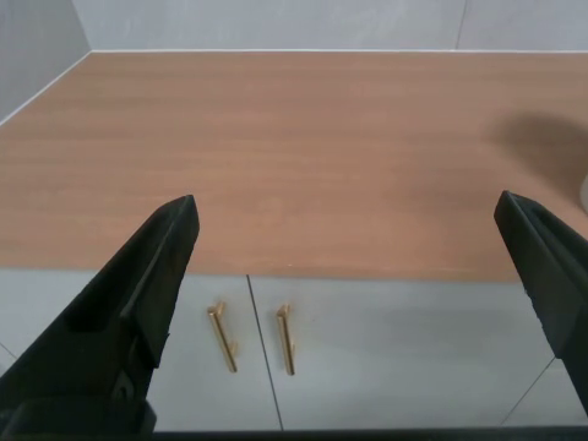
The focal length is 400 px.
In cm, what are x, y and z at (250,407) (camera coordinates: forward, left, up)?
(80.9, 8.8, -38.0)

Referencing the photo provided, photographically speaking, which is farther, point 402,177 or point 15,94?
point 15,94

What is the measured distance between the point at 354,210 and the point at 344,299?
11.0 centimetres

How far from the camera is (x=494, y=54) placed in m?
0.847

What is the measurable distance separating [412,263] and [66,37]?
0.829 meters

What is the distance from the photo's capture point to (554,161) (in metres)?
0.553

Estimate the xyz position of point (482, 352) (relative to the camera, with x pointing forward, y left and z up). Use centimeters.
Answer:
(55.6, -27.3, -19.1)

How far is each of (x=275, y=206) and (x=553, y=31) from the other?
0.747 m

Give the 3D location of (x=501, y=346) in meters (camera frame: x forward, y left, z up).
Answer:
(0.540, -0.294, -0.178)

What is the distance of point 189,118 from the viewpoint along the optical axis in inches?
26.39

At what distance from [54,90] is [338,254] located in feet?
2.178

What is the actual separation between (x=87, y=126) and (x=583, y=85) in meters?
0.903

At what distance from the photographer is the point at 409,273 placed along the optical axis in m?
0.416

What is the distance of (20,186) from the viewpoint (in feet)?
1.815

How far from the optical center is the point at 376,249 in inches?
17.28

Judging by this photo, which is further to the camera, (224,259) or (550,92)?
(550,92)

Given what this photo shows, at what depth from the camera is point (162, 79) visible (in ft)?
2.587

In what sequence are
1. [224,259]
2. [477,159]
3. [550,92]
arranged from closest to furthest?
1. [224,259]
2. [477,159]
3. [550,92]

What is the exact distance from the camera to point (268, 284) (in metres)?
0.463

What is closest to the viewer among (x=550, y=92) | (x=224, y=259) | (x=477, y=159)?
(x=224, y=259)

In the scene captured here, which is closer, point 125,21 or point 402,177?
point 402,177

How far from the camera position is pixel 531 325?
495 mm

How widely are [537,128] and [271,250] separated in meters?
0.493
